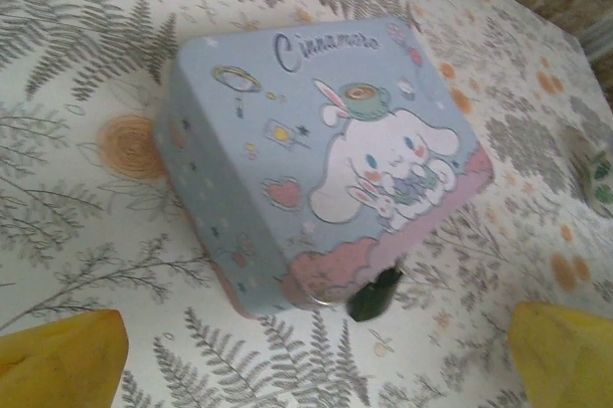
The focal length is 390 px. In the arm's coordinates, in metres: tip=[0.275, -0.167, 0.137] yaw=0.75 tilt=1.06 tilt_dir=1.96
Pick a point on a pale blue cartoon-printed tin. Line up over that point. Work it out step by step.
Pale blue cartoon-printed tin: pixel (315, 152)
Where the gripper would land: (179, 361)
Offset right in the image ≈ 0.030 m
Offset up in the image ≈ 0.085 m
Image right, in the arm's axes = (cos(yaw), sin(yaw)) = (cos(0.75), sin(0.75)) = (0.732, 0.682)
Image up, in the arm's axes = (-sin(yaw), cos(yaw)) = (-0.682, 0.732)
Move = offset right × image right + offset up × image up = 0.030 × (0.732, 0.682) + 0.085 × (-0.682, 0.732) = (-0.036, 0.083) m
New position = tip + move = (0.275, -0.167) + (-0.036, 0.083) = (0.239, -0.084) m
Length of the move = √((-0.036)² + 0.083²) = 0.090 m
Lined up to begin with (within 0.02 m)? 0.090 ≥ 0.02, so no
